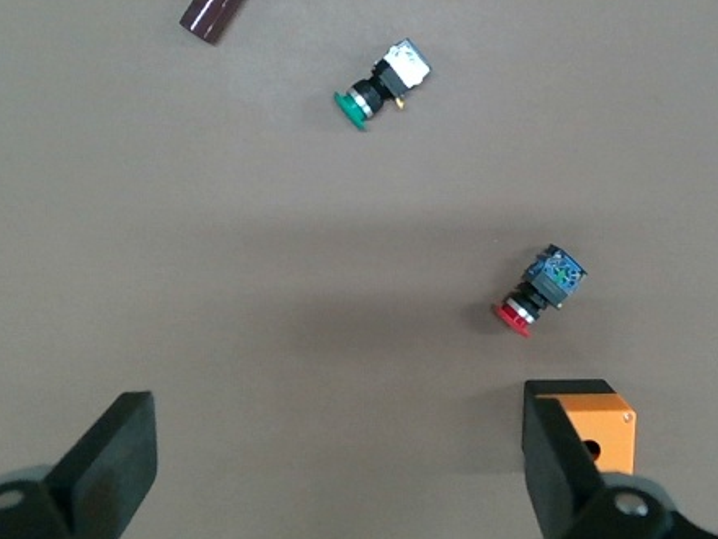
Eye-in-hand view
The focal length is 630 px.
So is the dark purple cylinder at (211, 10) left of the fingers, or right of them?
Going by the photo, left.

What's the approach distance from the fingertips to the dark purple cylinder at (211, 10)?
Roughly 14.3 in ahead of the tips.

